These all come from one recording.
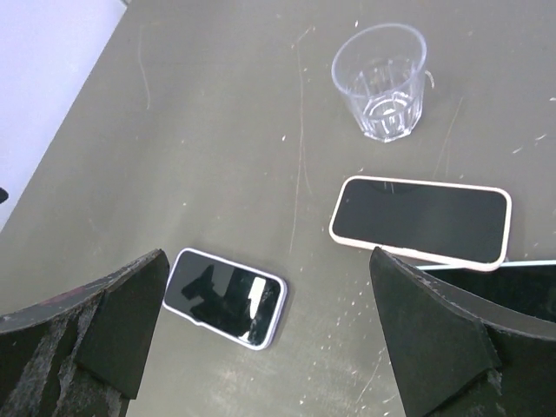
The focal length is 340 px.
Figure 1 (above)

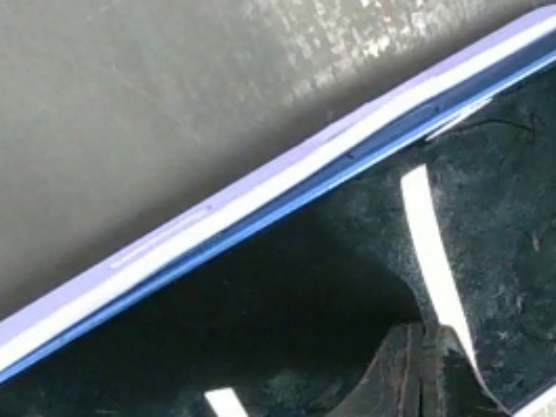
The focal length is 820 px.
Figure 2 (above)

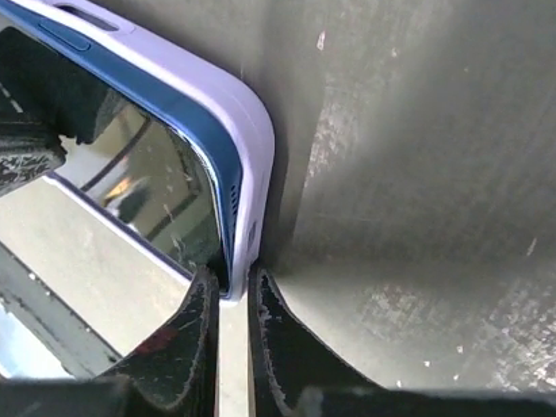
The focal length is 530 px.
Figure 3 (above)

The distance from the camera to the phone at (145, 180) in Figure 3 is 13.8 cm.
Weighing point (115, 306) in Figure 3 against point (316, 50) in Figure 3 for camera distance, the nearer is point (316, 50) in Figure 3.
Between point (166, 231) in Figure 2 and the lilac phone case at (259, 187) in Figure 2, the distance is 1.7 cm.
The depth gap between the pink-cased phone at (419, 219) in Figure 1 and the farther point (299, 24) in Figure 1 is 18.9 cm.
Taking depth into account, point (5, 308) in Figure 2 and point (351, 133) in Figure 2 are 6.3 cm apart.
